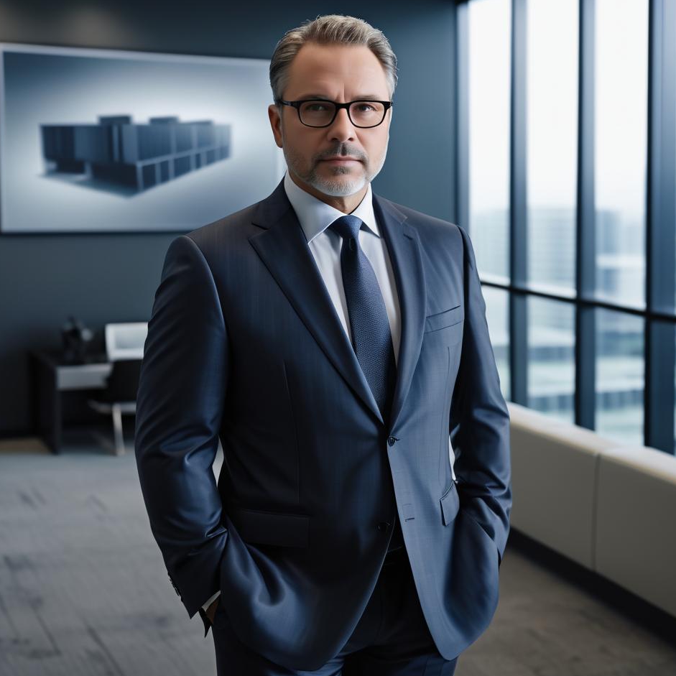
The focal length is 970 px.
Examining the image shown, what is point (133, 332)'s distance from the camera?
676 cm

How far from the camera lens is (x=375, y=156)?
1.54 metres

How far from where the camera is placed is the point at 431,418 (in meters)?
1.61

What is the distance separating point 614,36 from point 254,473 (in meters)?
4.80

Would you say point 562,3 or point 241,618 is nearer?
point 241,618

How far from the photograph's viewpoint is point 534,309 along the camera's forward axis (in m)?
6.59

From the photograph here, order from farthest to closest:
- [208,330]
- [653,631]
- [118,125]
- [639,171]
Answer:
[118,125], [639,171], [653,631], [208,330]

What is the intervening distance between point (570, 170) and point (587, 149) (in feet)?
0.97

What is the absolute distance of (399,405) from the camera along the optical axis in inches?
60.7

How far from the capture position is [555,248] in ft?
20.8

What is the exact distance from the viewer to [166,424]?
1.56m

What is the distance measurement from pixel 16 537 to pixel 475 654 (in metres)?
2.36

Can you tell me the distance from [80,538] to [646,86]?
12.4ft

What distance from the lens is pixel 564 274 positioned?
20.5 ft

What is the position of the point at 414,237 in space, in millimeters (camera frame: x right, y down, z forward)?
(134, -177, 1707)

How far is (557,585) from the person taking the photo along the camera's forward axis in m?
3.85

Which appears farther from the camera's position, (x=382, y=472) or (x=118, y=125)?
(x=118, y=125)

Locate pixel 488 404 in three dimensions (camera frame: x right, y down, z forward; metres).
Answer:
(0.27, 0.12, 1.76)

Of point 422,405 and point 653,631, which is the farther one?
point 653,631

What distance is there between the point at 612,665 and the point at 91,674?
5.51 feet

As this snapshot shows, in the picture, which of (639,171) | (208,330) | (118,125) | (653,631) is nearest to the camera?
(208,330)

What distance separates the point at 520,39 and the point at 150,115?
260 cm

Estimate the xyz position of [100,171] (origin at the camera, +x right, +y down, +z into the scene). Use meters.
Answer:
(-1.64, -1.15, 6.69)
